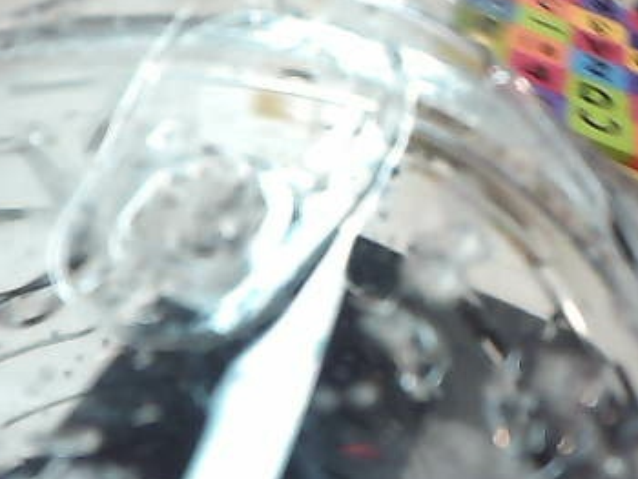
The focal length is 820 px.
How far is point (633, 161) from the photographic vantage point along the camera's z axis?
60.3 cm

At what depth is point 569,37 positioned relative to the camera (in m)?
0.728

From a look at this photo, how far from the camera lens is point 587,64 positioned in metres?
0.695

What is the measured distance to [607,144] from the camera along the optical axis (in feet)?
1.967
